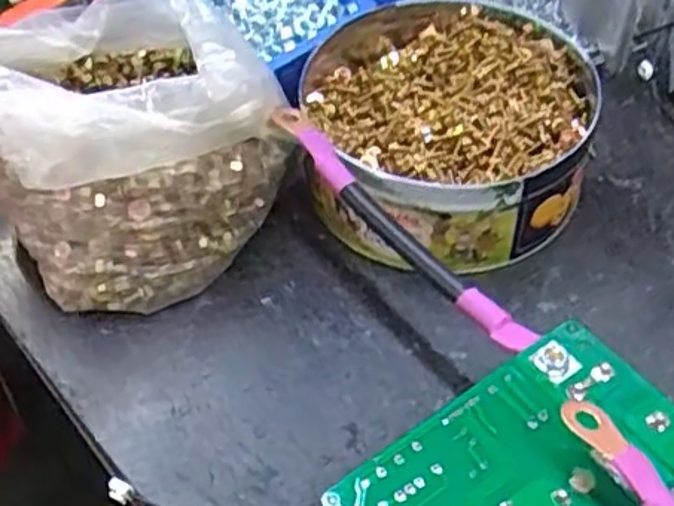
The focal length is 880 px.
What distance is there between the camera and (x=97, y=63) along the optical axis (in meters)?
0.483

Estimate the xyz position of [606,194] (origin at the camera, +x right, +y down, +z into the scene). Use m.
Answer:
(0.146, -0.032, 0.481)

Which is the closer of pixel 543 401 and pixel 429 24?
pixel 543 401

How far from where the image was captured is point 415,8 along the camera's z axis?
50.7 cm

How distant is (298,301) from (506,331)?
0.412 ft

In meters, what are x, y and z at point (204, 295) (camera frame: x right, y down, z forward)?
(-0.068, 0.022, 0.447)

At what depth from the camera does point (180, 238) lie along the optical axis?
0.428 meters

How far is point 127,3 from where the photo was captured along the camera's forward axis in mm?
456

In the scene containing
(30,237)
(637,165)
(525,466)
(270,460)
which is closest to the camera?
(525,466)

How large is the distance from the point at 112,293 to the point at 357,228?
0.415ft

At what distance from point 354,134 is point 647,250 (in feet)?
0.531

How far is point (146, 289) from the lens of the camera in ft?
1.413

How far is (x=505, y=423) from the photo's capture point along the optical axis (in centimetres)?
31.8

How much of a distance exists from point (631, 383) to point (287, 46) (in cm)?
27.0

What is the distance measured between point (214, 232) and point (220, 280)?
3.0 centimetres

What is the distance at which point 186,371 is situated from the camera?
0.416 metres

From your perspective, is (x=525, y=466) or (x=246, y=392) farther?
(x=246, y=392)

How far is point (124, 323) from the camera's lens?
445mm

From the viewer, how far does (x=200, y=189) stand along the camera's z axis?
0.412 meters

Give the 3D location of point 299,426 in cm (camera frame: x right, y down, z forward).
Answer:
(-1.7, 7.8, 39.3)

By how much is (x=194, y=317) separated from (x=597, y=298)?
20.1 centimetres

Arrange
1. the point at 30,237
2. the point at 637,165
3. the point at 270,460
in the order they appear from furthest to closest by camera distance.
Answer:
the point at 637,165 > the point at 30,237 > the point at 270,460
